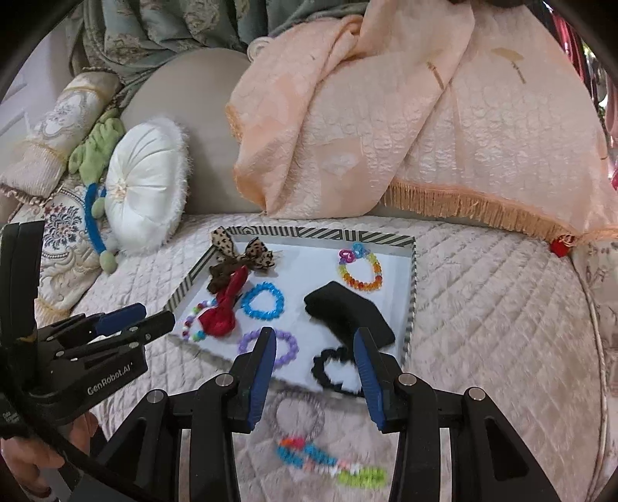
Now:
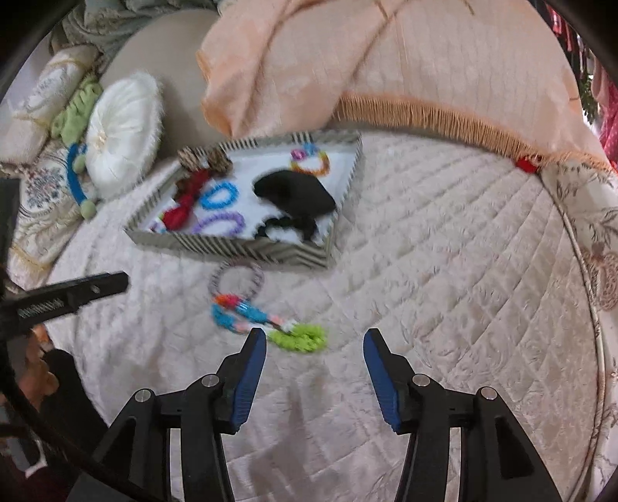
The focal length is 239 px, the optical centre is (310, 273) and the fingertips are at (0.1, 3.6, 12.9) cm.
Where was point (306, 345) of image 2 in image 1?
[369, 484]
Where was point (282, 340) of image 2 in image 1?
[350, 480]
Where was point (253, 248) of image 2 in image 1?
[316, 393]
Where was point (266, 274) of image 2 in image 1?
[326, 412]
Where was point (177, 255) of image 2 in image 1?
[221, 367]
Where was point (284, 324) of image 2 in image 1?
[351, 468]
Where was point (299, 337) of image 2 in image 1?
[364, 478]
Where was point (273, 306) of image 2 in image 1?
[338, 447]
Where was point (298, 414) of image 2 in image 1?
out of view
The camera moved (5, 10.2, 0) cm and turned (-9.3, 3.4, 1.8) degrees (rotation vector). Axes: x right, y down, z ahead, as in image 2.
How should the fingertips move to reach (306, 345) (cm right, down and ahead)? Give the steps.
In image 1: (369, 484)
Lens distortion: too large to triangulate
Estimated depth ≈ 16.9 cm
Right of the camera = (x - centre x) * depth / focal length = (306 - 310) * 16.9 / 239 = -0.3 cm
Down from the camera = (y - centre y) * depth / focal length = (345 - 273) * 16.9 / 239 = 5.1 cm
Offset = (right, down, depth) - fingertips = (-0.3, 5.1, 16.9) - (0.1, 3.6, 12.9) = (-0.4, 1.5, 4.0) cm
Between the fingers? no
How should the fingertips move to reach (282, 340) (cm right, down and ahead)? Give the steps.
In image 1: (350, 480)
Lens distortion: too large to triangulate
Estimated depth ≈ 17.6 cm
Right of the camera ≈ -2.1 cm
Down from the camera ≈ 5.1 cm
Offset = (right, down, depth) - fingertips = (-2.1, 5.1, 17.6) - (0.1, 3.6, 12.9) = (-2.2, 1.5, 4.7) cm
Between the fingers? no
